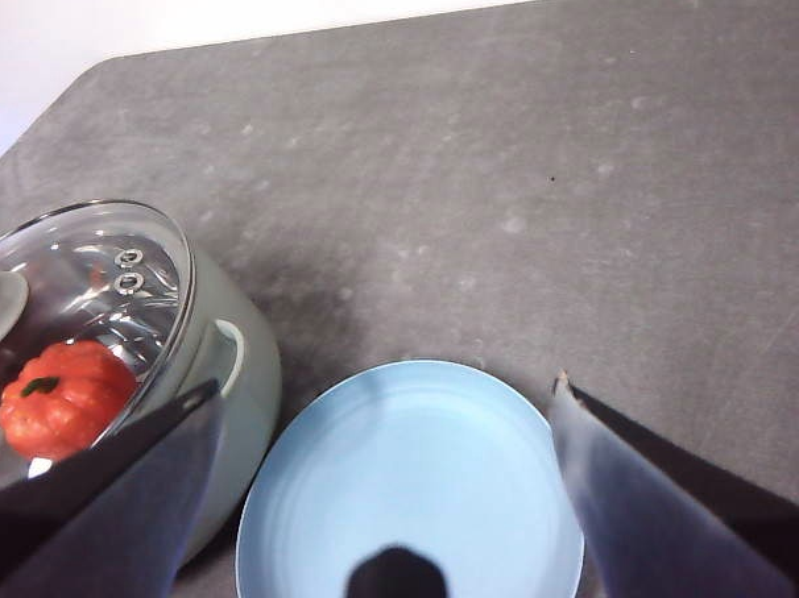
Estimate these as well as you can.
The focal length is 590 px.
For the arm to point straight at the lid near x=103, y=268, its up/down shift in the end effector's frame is 7.3 cm down.
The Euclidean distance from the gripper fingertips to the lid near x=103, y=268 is 35.6 cm.
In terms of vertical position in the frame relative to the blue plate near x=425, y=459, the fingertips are further up.
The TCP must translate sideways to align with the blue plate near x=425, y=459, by 2.4 cm to the right.
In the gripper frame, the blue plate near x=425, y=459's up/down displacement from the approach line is 16.6 cm down.
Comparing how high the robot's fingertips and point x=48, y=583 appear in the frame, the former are higher.
